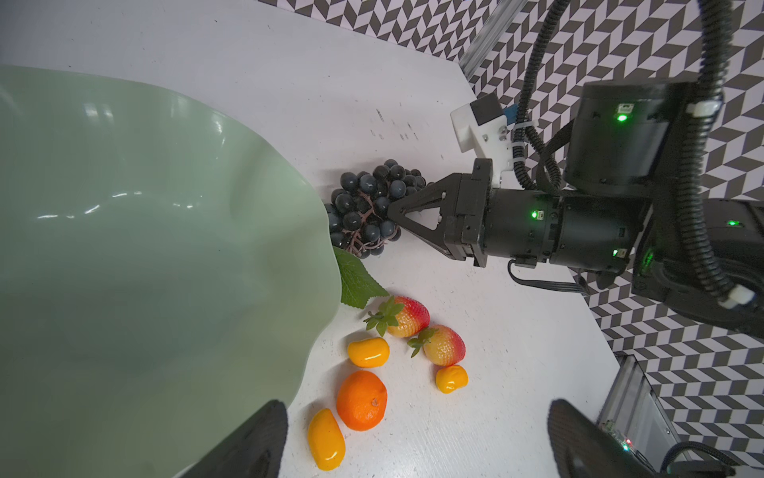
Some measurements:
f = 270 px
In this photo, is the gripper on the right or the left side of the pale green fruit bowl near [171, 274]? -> Right
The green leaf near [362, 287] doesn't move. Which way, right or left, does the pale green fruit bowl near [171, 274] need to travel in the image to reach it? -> Right
